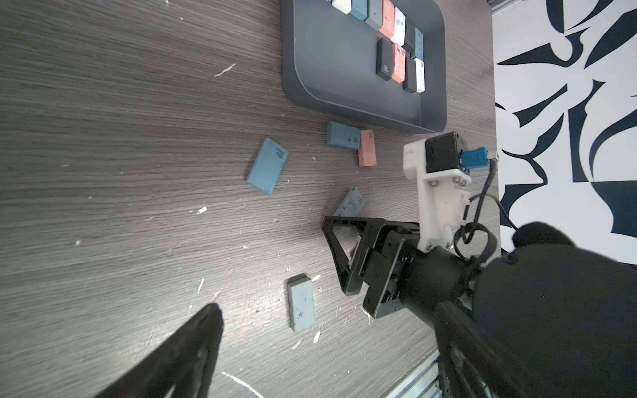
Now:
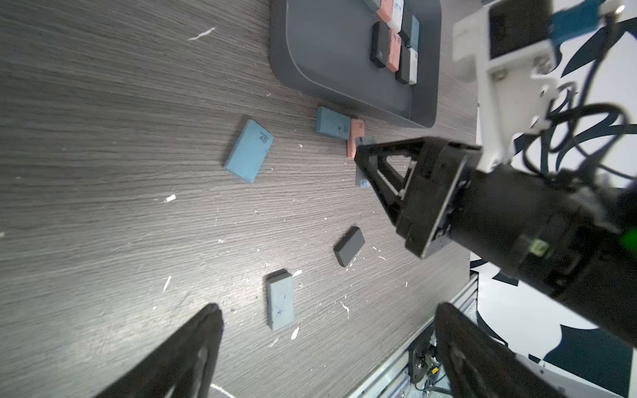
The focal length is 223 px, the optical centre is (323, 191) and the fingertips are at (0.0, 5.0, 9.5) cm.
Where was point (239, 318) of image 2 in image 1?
[263, 320]
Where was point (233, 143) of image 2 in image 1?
[253, 159]
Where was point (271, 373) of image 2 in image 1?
[295, 375]
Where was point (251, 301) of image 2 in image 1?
[274, 304]
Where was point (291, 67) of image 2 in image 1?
[301, 91]
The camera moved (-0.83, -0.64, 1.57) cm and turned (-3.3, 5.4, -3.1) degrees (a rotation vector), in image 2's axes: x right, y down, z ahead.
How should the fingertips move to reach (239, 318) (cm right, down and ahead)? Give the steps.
In image 1: (263, 320)
Lens distortion: small, but non-square pixels can throw off triangulation
Depth by eye ≈ 19.6 cm
Right of the camera ≈ -7.5 cm
Down from the camera ≈ 10.5 cm
From the fingertips = (right, down, depth) − fingertips = (-7.5, 10.5, 19.6) − (0.0, 5.0, 9.5) = (-7.5, 5.5, 10.1) cm
Is that point where the fingertips would close? no
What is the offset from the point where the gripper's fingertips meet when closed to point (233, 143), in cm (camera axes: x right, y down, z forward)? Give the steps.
In image 1: (253, 159)
Lens distortion: small
Without the rotation = (253, 159) rotated by (3.3, -5.4, 3.1) degrees = (231, 140)
Shift in y = 140 − 143 = -3 px, too small to triangulate
Depth by eye ≈ 18.6 cm
Right of the camera ≈ -7.6 cm
Down from the camera ≈ -3.8 cm
From the fingertips = (right, down, depth) − fingertips = (-7.6, -3.8, 18.6) − (0.0, 5.0, 9.5) = (-7.6, -8.8, 9.1) cm
Is that point where the fingertips would close? no
